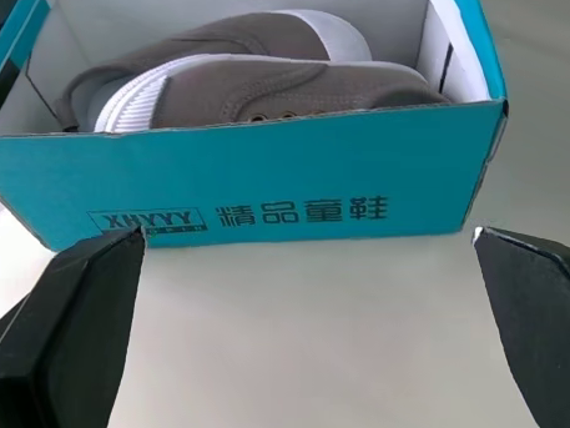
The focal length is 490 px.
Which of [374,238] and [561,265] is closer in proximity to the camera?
[561,265]

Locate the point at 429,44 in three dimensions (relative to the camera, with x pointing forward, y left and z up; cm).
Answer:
(25.9, -7.5, 8.9)

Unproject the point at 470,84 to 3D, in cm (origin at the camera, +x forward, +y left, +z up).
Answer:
(19.7, -7.4, 5.2)

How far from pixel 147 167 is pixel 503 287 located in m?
0.140

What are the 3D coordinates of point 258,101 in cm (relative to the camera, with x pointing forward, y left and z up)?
(20.7, 1.1, 4.7)

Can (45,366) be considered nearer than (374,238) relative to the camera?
Yes

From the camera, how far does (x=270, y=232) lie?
9.09 inches

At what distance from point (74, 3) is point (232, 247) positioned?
0.161 meters

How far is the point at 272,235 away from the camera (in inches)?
9.18

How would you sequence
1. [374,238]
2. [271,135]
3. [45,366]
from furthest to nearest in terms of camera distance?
[374,238] > [271,135] > [45,366]

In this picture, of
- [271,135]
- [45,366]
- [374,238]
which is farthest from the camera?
[374,238]

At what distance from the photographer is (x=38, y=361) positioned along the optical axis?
59 mm

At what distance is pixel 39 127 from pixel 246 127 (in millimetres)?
125

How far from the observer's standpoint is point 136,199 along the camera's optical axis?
20.9 centimetres

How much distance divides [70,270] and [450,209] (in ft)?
0.573

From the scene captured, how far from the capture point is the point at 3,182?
0.663ft

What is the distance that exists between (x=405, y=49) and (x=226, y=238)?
14.9 centimetres

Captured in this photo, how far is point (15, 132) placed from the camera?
219 millimetres

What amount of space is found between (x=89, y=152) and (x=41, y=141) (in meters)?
0.017

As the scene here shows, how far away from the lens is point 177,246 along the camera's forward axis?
0.803ft

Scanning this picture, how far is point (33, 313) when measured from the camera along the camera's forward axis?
0.215 feet

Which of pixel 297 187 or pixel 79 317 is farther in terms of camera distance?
pixel 297 187

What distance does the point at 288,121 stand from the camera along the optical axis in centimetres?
17.1
